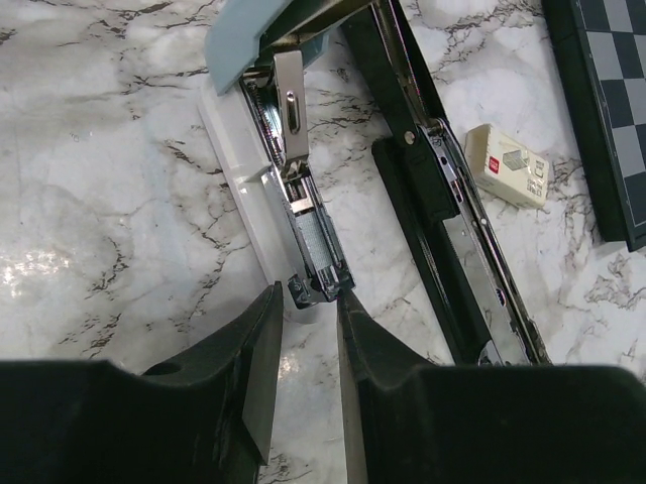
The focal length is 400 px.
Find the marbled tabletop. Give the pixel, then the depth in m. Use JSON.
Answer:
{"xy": [101, 202], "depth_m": 0.136}

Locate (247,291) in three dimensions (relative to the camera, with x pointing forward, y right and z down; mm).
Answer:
(158, -31, 18)

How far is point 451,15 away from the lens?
0.24 m

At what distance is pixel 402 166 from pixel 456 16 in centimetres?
12.3

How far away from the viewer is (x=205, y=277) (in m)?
0.15

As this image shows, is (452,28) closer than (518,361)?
No

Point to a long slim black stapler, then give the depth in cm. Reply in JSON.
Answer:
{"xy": [410, 192], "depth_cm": 19.3}

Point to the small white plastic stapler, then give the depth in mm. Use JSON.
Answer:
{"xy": [237, 166], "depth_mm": 147}

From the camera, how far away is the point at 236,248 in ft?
0.52

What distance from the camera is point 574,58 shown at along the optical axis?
27.6cm

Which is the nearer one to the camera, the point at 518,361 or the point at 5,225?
the point at 5,225

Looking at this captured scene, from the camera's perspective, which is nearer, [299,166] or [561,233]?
[299,166]

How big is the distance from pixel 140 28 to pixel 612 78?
12.33 inches

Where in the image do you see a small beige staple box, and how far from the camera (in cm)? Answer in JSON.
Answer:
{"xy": [508, 164], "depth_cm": 22.2}

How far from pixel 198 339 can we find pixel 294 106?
9.0cm

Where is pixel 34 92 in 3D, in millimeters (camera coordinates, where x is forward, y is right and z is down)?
(130, -97, -52)

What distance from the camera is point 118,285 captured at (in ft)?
0.45

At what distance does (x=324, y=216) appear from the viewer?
14.5cm

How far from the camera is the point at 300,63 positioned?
0.12 m

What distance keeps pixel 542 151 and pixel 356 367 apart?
0.26 metres

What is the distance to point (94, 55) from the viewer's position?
140 mm

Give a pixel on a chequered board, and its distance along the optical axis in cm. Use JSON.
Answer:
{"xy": [606, 101], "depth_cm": 27.7}
